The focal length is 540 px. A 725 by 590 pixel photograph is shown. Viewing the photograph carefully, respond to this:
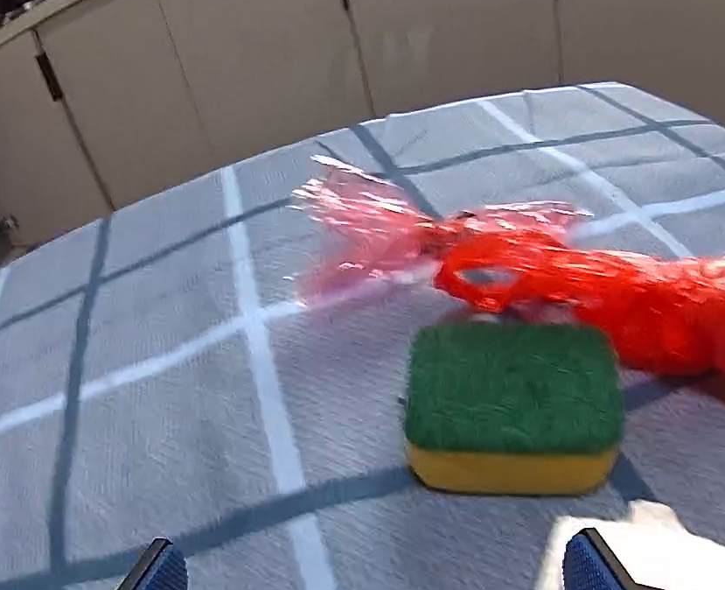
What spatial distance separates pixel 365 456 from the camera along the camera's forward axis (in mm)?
181

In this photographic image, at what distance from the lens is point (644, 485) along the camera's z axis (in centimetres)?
15.2

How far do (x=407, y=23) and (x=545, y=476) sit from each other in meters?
1.107

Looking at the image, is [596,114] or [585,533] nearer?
[585,533]

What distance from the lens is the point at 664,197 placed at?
28.1 centimetres

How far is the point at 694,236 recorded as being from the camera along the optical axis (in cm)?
24.8

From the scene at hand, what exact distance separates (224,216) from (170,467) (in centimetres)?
19.3

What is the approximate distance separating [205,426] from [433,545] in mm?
106

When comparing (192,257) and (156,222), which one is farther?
(156,222)

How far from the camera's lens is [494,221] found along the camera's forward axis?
234 millimetres

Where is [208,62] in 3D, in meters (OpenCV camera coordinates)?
(-0.359, -0.566, 1.173)

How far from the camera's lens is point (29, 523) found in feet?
0.612

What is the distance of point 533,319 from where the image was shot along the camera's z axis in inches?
8.71

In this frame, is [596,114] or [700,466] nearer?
[700,466]

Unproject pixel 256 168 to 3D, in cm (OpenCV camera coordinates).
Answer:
(-7.9, -9.8, 39.9)

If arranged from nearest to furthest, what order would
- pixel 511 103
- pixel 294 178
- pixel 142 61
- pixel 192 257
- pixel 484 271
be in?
1. pixel 484 271
2. pixel 192 257
3. pixel 294 178
4. pixel 511 103
5. pixel 142 61

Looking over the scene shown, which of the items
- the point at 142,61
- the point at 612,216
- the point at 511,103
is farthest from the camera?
the point at 142,61

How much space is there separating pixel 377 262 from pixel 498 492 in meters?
0.120

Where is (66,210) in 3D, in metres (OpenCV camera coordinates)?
(-0.924, -0.302, 1.514)

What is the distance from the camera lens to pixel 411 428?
0.157 meters

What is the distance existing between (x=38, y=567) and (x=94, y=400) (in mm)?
90

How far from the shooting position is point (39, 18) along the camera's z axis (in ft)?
3.616

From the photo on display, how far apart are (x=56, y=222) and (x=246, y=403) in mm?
1661
